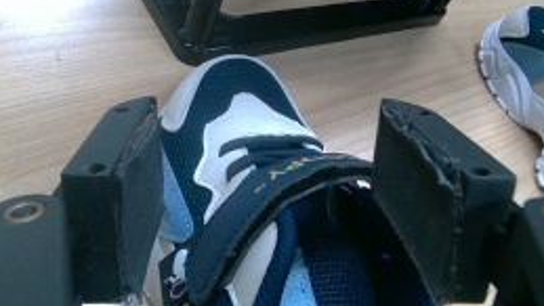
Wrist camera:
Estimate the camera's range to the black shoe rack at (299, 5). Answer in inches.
Approx. 14.2 in.
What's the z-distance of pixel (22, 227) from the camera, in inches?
Approx. 2.6 in.
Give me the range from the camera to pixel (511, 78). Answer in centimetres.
Approx. 37.3 cm.
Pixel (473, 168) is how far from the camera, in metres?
Approx. 0.080 m.
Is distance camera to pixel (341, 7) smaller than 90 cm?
Yes.
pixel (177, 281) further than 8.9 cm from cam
Yes.
